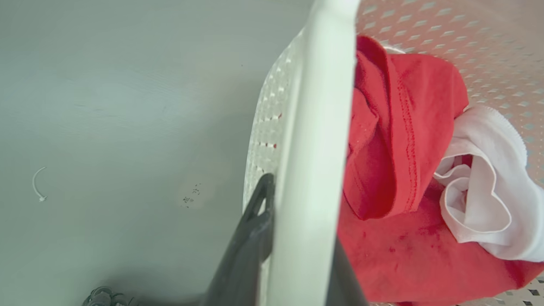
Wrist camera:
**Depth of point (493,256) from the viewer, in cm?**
Estimated at 17.2 cm.

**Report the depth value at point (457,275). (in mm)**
I'd estimate 168 mm.

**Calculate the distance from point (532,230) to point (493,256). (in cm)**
Around 3.4 cm.

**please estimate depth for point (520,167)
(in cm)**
About 16.0 cm.

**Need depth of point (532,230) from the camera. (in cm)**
Somewhere near 15.1 cm.

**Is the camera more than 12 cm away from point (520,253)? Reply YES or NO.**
YES.

